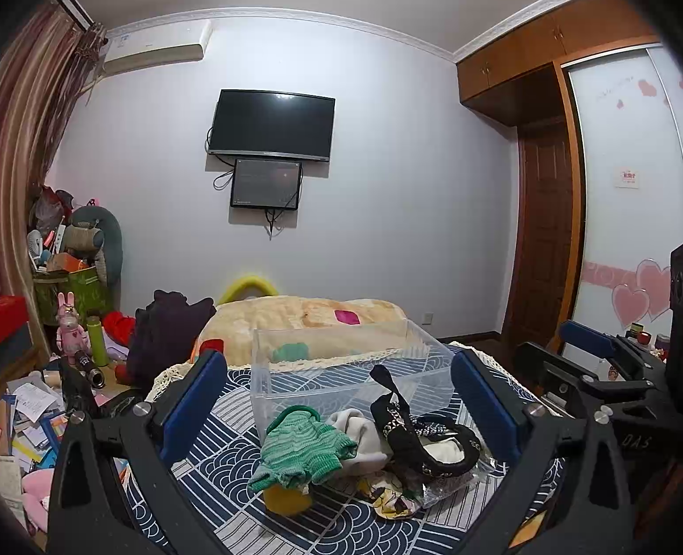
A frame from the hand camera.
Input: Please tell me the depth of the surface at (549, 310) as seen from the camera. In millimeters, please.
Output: 1687 mm
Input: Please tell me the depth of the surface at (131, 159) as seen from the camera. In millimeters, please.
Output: 1201 mm
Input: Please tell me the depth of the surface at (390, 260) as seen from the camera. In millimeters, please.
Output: 1821 mm
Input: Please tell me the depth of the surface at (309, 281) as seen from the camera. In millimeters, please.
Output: 1694 mm
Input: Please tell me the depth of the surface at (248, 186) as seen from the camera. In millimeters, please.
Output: 1408 mm
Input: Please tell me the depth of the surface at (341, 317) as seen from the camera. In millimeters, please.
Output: 905 mm
